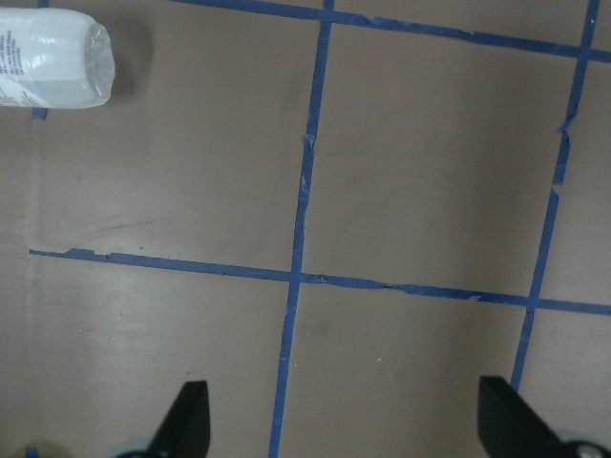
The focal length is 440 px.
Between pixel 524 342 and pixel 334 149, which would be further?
pixel 524 342

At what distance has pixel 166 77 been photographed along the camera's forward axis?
0.391 m

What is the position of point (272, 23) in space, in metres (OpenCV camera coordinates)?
(-0.034, -0.177, 0.386)

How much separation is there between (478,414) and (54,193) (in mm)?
399

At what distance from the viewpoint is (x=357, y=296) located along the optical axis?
1.415ft

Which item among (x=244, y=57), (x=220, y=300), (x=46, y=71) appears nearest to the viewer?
(x=46, y=71)

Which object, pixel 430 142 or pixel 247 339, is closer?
pixel 430 142

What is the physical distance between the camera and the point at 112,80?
362mm

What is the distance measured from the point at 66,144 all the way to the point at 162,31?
0.133 meters

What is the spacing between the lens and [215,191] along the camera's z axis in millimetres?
409

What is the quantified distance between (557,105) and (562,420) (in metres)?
0.324

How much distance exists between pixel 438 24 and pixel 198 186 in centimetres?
26.1

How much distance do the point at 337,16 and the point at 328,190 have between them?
153 millimetres

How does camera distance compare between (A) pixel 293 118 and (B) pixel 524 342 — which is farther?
(B) pixel 524 342

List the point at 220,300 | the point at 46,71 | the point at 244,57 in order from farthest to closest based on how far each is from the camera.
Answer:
the point at 220,300, the point at 244,57, the point at 46,71

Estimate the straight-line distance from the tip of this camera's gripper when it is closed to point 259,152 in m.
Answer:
0.282

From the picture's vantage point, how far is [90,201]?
406mm

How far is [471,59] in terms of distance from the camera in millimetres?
397

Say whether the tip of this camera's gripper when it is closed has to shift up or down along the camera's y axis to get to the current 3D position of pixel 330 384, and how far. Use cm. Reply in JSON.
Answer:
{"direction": "down", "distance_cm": 10.0}

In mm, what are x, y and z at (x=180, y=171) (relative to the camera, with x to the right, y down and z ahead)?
(-119, -50, 405)

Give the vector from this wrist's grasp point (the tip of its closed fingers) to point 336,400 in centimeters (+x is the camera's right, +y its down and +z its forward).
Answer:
(1.5, 11.8, 29.0)

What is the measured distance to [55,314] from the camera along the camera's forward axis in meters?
0.423

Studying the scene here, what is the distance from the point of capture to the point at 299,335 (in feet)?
1.430

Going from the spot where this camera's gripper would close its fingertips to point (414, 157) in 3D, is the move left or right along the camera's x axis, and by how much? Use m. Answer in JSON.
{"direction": "right", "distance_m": 0.085}

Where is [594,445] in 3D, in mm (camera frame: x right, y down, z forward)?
(304, 235, 469)

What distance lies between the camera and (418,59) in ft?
1.297

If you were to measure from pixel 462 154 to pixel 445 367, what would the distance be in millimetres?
214
